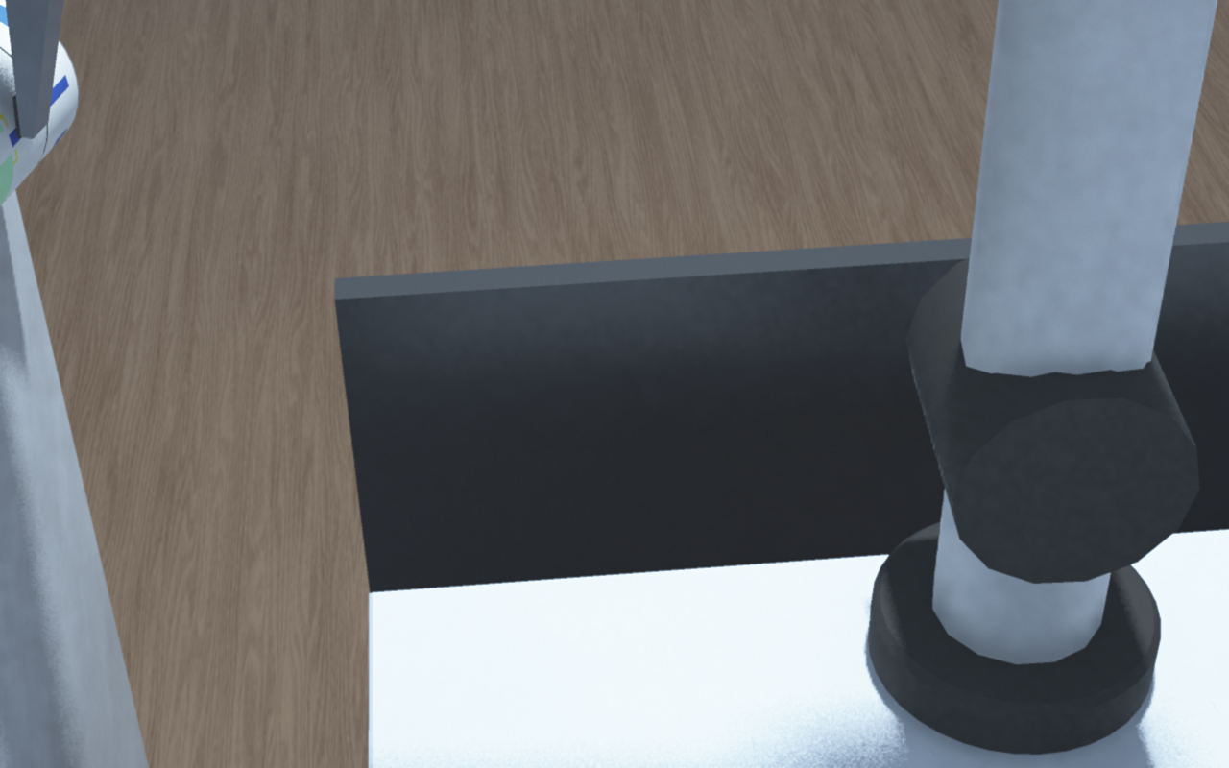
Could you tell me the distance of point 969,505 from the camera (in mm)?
889

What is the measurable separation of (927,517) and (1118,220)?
0.452 metres

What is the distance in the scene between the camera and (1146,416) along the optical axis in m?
0.864

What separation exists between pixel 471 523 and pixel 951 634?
338 mm

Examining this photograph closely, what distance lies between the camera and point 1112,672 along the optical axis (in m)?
0.975

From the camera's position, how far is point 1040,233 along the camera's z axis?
83.3 centimetres

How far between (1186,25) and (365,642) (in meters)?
1.440

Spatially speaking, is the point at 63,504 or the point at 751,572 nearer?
the point at 63,504

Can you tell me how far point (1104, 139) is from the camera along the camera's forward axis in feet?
2.617

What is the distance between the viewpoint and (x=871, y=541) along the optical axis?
125.7cm

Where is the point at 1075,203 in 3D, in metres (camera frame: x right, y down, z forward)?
(0.186, -0.073, 0.818)

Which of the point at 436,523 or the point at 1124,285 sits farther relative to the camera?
the point at 436,523

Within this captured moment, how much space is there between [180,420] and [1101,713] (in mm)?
1579

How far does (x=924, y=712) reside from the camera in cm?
98.7

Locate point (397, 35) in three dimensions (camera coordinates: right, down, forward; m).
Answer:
(-0.329, -0.530, 3.084)

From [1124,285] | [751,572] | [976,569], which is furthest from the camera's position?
[751,572]

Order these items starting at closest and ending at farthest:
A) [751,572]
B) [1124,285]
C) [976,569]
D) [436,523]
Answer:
[1124,285], [976,569], [751,572], [436,523]

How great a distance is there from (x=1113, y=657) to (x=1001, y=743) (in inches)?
2.73

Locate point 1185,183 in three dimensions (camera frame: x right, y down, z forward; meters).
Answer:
(0.769, -0.270, 2.732)

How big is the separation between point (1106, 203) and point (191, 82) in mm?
2343

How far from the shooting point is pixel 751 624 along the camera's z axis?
1052 mm

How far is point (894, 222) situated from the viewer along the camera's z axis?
105.03 inches

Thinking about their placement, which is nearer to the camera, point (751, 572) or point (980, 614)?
point (980, 614)
